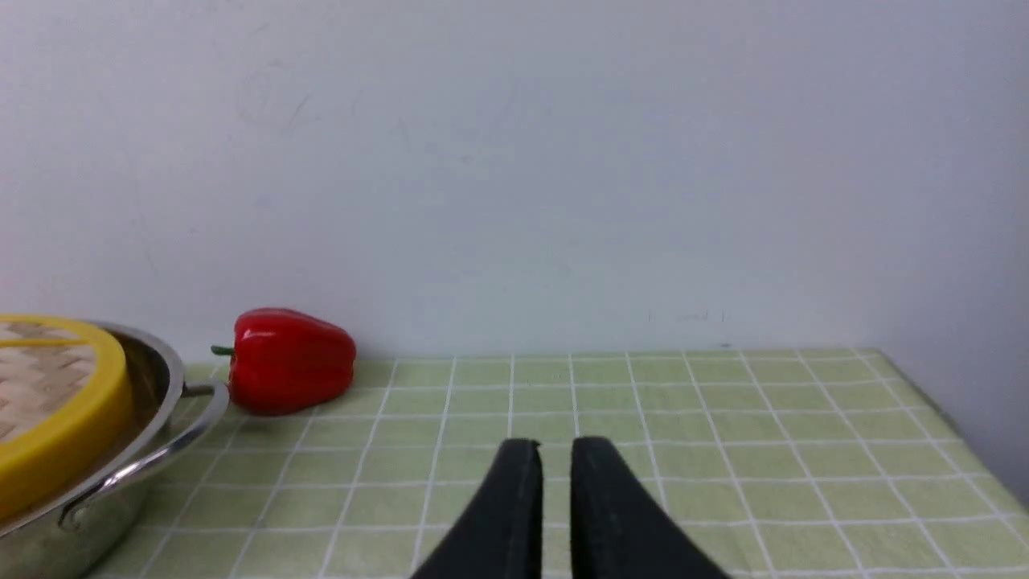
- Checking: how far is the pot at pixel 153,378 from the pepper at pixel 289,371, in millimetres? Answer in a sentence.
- The pepper at pixel 289,371 lies at a distance from the pot at pixel 153,378 of about 92 millimetres.
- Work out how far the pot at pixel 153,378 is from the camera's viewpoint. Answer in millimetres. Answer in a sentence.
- From where the picture was taken, the pot at pixel 153,378 is about 452 millimetres away.
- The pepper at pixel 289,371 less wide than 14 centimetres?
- yes
